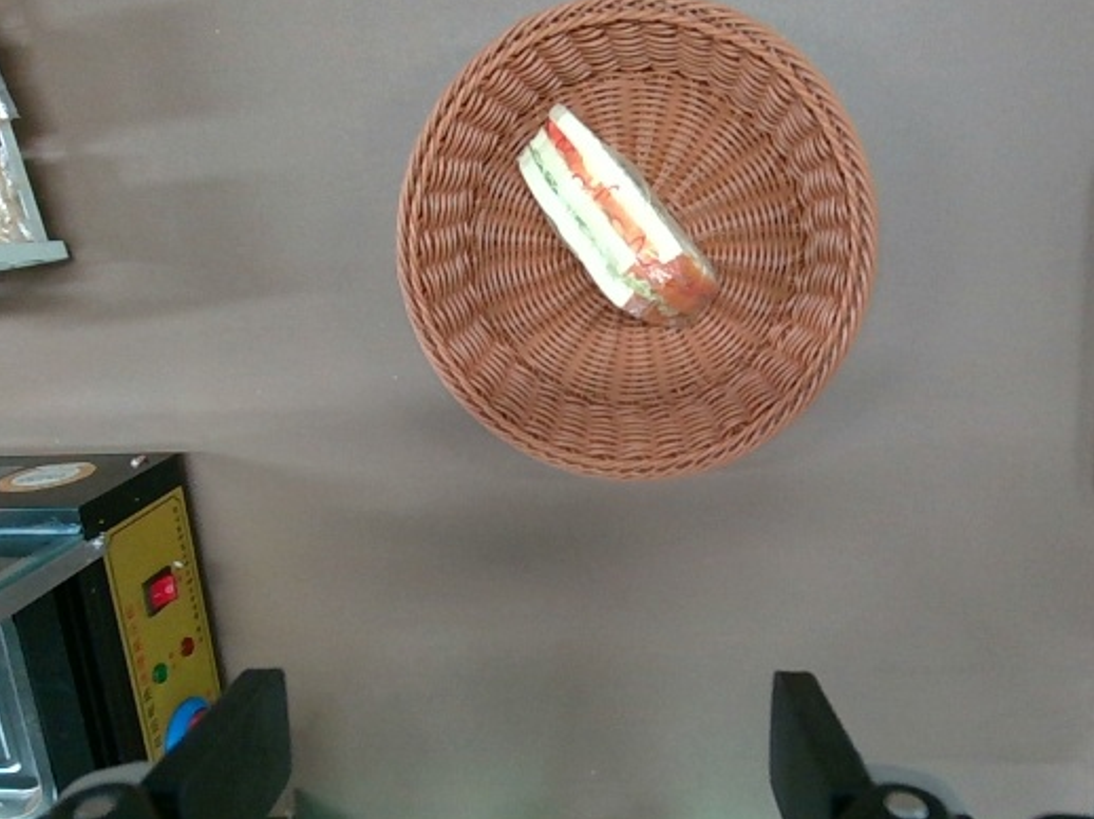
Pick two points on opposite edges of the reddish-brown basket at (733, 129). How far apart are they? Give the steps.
Actual size ≈ 28.9 cm
Edges: (400, 235), (875, 235)
Apparent size = 875 − 400 = 475 px
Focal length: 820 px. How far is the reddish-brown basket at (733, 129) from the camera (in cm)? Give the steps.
Depth = focal length × actual size / apparent size = 820 × 28.9 / 475 = 49.9 cm
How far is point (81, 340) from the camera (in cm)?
60.0
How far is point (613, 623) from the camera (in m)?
0.631
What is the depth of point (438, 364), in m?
0.530
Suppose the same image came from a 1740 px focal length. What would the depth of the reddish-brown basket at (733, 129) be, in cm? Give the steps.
Depth = focal length × actual size / apparent size = 1740 × 28.9 / 475 = 105.9 cm
